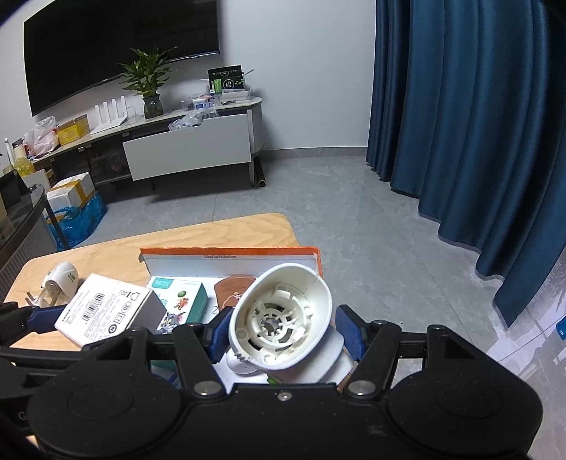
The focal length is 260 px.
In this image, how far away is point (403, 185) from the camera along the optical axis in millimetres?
1240

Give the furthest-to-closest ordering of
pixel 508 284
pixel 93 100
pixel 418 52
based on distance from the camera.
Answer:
pixel 93 100
pixel 418 52
pixel 508 284

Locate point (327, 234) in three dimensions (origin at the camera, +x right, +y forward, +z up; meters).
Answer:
(0.169, 1.030, 0.059)

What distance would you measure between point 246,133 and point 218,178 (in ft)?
1.412

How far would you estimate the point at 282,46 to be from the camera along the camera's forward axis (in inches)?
45.38

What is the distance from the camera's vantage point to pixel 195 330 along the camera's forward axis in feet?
0.312

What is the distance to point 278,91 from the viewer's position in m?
1.338

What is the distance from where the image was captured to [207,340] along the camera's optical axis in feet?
0.311

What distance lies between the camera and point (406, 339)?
3.32 inches

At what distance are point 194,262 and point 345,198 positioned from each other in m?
1.054

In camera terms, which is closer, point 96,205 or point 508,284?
point 508,284

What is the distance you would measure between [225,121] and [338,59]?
0.814m

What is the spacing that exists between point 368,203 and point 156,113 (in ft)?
3.821

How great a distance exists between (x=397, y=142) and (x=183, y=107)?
1178 mm

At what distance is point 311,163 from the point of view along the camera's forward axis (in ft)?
5.115

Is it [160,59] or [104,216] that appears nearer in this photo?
[160,59]

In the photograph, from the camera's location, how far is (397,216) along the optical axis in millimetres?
1112

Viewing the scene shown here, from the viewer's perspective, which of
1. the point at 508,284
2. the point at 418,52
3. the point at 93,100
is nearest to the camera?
the point at 508,284

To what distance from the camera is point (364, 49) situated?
1.169 meters

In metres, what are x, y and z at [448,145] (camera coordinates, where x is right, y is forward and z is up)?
(0.662, 0.857, 0.418)

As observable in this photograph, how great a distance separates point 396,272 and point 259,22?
4.707ft

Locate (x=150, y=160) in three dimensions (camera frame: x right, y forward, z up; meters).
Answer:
(-0.614, 1.062, 0.409)

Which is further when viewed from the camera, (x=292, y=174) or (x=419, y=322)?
(x=292, y=174)
